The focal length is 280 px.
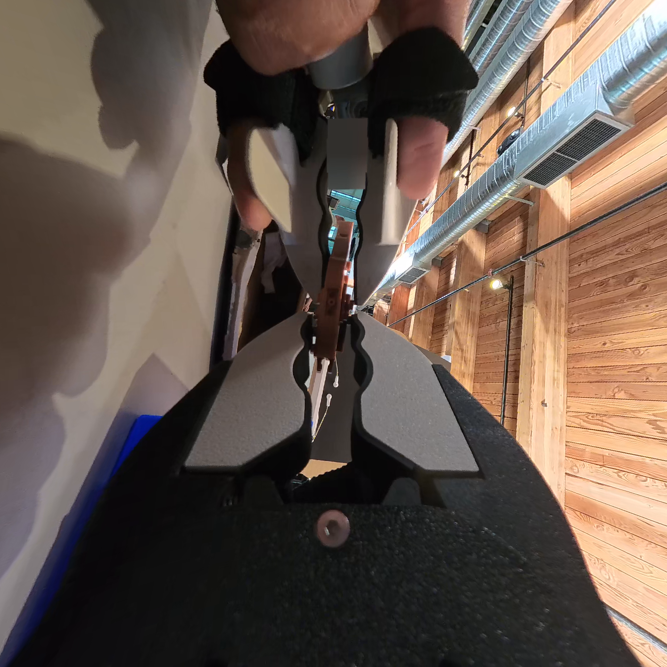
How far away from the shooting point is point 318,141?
0.416 ft

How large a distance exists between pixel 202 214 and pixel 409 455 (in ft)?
0.631

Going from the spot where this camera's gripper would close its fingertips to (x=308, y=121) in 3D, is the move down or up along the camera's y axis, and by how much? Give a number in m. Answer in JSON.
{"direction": "up", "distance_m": 0.082}

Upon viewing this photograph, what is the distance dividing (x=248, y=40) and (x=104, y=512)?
0.122 meters

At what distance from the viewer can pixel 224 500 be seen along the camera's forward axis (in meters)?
0.058

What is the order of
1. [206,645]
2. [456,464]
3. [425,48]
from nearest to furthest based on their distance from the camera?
1. [206,645]
2. [456,464]
3. [425,48]

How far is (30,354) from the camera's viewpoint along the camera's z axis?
3.31 inches

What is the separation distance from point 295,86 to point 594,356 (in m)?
3.170

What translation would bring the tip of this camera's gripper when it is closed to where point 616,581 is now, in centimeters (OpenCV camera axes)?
(192.5, 169.0, 175.7)

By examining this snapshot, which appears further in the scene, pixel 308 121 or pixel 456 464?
pixel 308 121

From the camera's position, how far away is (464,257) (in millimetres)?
4072

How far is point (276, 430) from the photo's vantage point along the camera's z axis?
0.234ft

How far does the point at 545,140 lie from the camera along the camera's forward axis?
2298mm

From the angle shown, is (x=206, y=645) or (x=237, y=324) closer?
(x=206, y=645)

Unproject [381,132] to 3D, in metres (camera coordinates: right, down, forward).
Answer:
(0.017, -0.072, 0.101)

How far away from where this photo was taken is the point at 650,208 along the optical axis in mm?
2207

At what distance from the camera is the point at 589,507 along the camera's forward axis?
2.154 m

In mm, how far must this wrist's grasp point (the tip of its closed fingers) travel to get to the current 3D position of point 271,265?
367

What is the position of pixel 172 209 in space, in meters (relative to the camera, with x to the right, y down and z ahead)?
(-0.084, -0.065, 0.146)

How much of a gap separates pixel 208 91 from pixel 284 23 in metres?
0.111

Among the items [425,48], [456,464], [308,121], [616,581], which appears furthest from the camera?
[616,581]

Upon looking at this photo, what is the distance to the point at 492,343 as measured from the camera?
3561mm

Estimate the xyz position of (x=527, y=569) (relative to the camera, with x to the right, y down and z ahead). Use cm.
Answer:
(3.2, 3.9, 4.6)

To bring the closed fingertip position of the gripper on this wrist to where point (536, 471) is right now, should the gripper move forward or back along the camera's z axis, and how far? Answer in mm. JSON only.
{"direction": "back", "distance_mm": 80}

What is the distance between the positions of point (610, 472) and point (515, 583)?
9.947 ft

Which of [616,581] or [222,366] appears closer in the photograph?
[222,366]

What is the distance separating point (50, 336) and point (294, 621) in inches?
4.21
